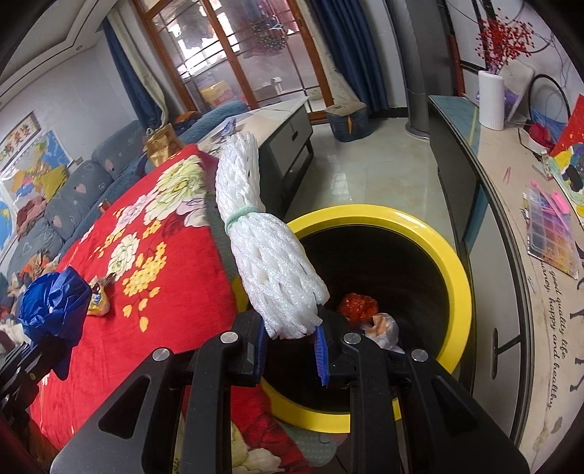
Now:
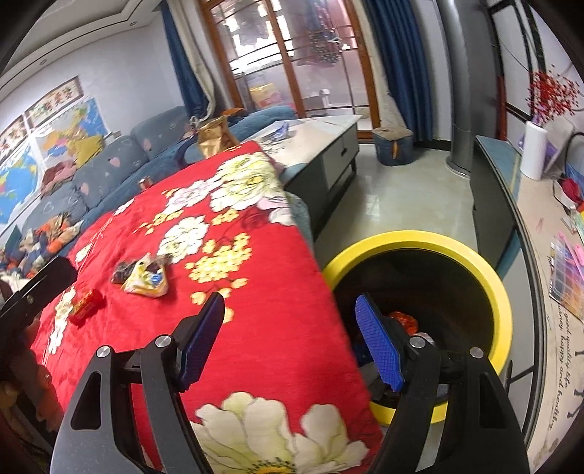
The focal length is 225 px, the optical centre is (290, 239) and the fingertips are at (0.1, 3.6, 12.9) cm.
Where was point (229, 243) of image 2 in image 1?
[152, 254]
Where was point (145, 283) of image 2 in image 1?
[92, 304]
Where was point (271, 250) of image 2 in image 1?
[181, 255]
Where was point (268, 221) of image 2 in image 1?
[183, 226]
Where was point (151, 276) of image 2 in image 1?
[94, 297]
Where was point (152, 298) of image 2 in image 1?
[100, 317]
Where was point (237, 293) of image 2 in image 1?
[152, 302]
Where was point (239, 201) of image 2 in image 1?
[163, 210]
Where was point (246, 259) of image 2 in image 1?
[162, 268]
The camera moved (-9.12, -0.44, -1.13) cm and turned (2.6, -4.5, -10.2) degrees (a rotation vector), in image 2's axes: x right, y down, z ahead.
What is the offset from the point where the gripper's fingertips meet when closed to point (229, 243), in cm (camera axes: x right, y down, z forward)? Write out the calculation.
In image 1: (152, 254)
Lens distortion: too large to triangulate
Depth ~ 29.9 cm
Right of the camera ~ -8.3 cm
Down from the camera ~ 0.5 cm
From the fingertips = (right, down, depth) - fingertips = (-8.3, 0.5, 29.9) - (0.1, 3.6, 12.9) = (-8.4, -3.1, 17.0) cm
If I closed now, would that point be between the fingertips? no
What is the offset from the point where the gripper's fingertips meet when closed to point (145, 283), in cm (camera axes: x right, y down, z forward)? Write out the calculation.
In image 1: (92, 304)
Lens distortion: too large to triangulate
Depth ~ 24.5 cm
Right of the camera ~ -18.8 cm
Down from the camera ~ 5.7 cm
From the fingertips = (right, down, depth) - fingertips = (-18.8, 5.7, 24.5) - (0.1, 3.6, 12.9) = (-18.9, 2.1, 11.6) cm
If I closed now, would that point be between the fingertips? no
